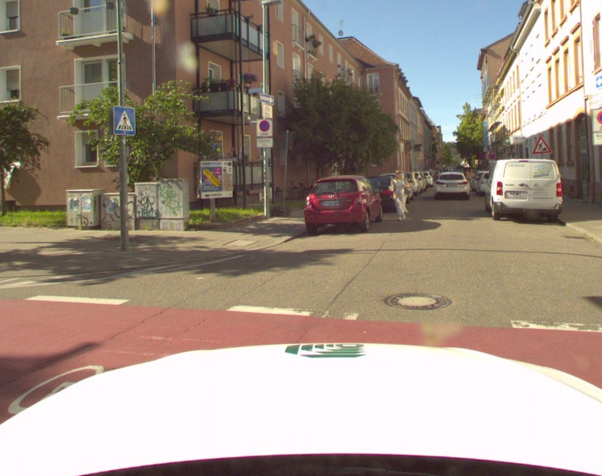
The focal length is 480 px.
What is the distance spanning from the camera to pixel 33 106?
19.0 m

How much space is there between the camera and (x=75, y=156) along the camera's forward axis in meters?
18.7

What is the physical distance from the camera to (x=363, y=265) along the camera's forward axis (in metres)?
8.29

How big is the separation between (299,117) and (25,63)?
13318 millimetres

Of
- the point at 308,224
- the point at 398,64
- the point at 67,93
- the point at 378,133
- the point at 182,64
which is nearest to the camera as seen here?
the point at 308,224

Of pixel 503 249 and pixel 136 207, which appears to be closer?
pixel 503 249

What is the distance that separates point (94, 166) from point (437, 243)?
1414 centimetres

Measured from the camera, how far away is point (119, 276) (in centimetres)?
825

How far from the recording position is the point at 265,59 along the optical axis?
807 inches

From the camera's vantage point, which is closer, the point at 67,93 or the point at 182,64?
the point at 182,64

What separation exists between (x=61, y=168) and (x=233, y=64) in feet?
27.2

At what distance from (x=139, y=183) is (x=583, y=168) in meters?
19.1

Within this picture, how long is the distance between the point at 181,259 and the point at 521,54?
36.8 meters

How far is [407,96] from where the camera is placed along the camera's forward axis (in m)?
63.9

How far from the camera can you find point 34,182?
1940 centimetres

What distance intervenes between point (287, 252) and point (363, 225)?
3264 mm

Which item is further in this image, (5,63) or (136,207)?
(5,63)

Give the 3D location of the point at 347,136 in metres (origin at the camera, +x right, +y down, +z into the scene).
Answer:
(2.48, -5.33, 25.16)

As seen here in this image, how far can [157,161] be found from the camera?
1485 cm

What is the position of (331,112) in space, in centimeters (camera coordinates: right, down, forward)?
(168, -672, 2543)

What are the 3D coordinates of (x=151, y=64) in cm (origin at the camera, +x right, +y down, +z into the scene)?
(-547, -625, 1713)

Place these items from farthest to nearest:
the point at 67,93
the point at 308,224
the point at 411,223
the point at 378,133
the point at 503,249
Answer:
the point at 378,133, the point at 67,93, the point at 411,223, the point at 308,224, the point at 503,249

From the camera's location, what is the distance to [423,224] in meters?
13.5
